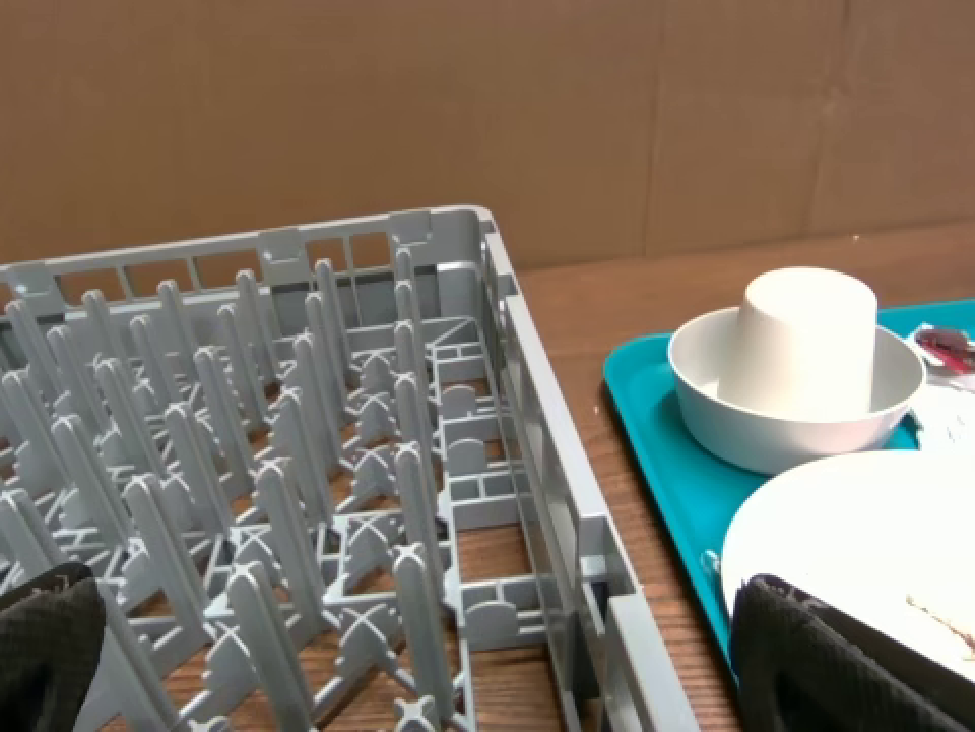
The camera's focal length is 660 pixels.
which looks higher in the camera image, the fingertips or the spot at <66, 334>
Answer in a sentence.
The spot at <66, 334> is higher in the camera image.
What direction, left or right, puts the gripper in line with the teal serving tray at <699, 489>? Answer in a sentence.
To reach the teal serving tray at <699, 489>, the hand has to go right.
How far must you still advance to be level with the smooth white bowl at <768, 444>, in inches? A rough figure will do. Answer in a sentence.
Moving straight along its axis, the tool tip reaches the level of the smooth white bowl at <768, 444> after 8 inches.
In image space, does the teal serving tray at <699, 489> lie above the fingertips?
Yes.
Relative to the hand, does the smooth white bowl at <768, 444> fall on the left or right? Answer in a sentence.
Relative to the end effector, the smooth white bowl at <768, 444> falls on the right.
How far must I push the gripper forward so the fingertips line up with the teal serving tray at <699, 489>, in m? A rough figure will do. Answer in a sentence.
Measured along the approach axis, the fingertips are short of the teal serving tray at <699, 489> by 0.20 metres.
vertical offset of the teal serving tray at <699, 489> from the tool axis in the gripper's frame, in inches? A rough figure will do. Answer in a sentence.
In the tool frame, the vertical correction needed to align with the teal serving tray at <699, 489> is 5 inches down.
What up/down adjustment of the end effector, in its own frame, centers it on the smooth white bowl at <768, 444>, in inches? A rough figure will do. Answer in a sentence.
The gripper's vertical error to the smooth white bowl at <768, 444>, expressed in its own frame, is 4 inches down.
